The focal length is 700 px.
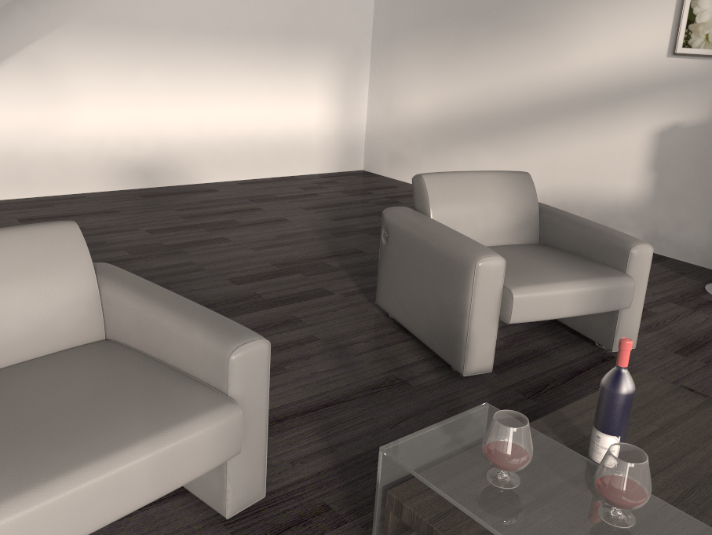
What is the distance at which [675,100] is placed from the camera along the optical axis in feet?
15.0

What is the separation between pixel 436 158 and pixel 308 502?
471cm

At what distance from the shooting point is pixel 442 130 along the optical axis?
6256 mm

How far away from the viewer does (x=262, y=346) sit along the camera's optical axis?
184 centimetres

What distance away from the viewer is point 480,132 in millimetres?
5922

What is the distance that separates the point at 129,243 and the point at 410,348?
2086 mm

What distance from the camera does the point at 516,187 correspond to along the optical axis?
3.45 metres

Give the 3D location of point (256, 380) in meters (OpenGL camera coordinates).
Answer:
(-0.26, -0.30, -1.85)

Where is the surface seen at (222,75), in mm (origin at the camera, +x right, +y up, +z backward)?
(-1146, 1645, -5911)

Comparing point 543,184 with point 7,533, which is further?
point 543,184

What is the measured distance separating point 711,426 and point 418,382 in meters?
1.08

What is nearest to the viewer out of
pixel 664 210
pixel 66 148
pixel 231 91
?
pixel 664 210

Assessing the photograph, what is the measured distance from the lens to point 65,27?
16.5 feet

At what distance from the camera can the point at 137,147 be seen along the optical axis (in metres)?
5.63

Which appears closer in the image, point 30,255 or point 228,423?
point 228,423

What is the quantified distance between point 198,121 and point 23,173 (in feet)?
4.79

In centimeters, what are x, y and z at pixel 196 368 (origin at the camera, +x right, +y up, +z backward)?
(-42, -27, -187)

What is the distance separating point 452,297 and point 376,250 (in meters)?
1.73

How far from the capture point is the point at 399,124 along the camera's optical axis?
6677 millimetres

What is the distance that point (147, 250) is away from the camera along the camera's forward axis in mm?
4206

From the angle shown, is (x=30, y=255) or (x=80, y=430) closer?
(x=80, y=430)

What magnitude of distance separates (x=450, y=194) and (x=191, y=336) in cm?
176

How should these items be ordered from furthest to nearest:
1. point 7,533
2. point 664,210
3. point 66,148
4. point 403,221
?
1. point 66,148
2. point 664,210
3. point 403,221
4. point 7,533
